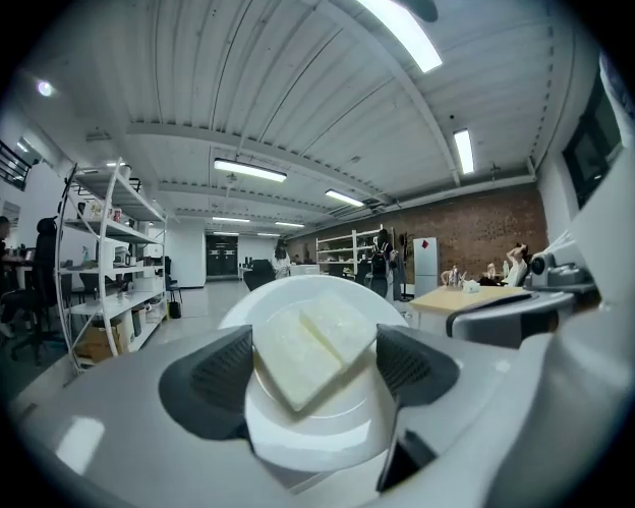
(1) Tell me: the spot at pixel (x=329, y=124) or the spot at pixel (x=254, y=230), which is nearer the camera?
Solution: The spot at pixel (x=329, y=124) is nearer.
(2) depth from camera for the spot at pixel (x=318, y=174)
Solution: I'd estimate 2.0 m.
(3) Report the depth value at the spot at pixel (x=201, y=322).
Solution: The camera is 1.8 m from the spot at pixel (x=201, y=322).
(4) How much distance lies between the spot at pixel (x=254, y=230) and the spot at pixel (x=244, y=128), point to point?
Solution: Looks like 3.3 m.
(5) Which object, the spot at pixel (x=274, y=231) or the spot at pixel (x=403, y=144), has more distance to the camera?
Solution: My answer is the spot at pixel (x=274, y=231).
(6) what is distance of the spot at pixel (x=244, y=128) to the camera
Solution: I'd estimate 1.2 m.
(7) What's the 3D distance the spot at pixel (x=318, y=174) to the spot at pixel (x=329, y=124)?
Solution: approx 0.7 m
